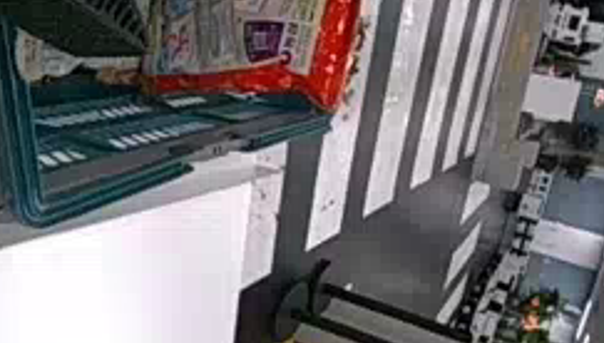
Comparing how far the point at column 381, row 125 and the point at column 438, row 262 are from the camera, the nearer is the point at column 381, row 125.
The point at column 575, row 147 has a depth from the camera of 1376 centimetres.
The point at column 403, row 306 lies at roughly 521 centimetres from the camera.
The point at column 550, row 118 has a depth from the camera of 822 centimetres.
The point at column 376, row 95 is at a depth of 305 centimetres.
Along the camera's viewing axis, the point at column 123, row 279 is 53 centimetres out.
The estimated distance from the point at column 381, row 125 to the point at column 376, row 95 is 26 centimetres.
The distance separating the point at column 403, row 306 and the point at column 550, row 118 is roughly 472 centimetres.
